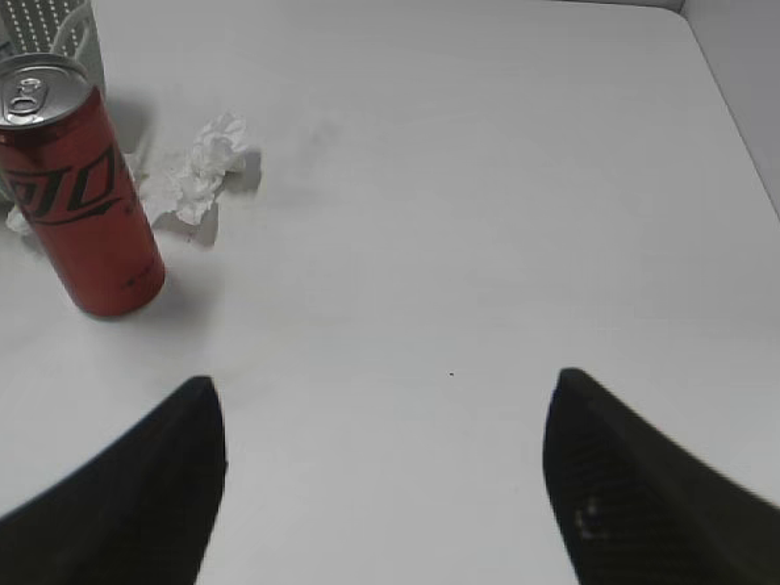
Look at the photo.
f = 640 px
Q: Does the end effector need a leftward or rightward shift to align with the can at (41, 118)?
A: left
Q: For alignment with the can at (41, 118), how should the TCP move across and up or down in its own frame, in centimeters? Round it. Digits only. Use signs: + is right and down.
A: -14, -3
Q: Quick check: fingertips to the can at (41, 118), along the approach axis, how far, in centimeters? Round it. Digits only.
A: 18
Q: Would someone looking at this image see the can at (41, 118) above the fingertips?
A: yes
